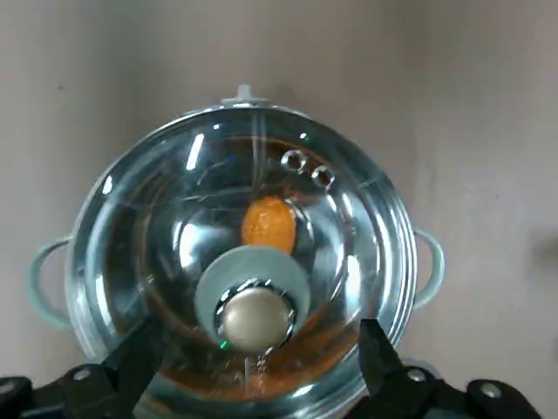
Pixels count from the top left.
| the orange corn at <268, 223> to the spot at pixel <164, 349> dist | 130 millimeters |
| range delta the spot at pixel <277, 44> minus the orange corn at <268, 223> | 58 millimeters |
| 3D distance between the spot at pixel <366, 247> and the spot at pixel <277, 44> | 222 millimeters |
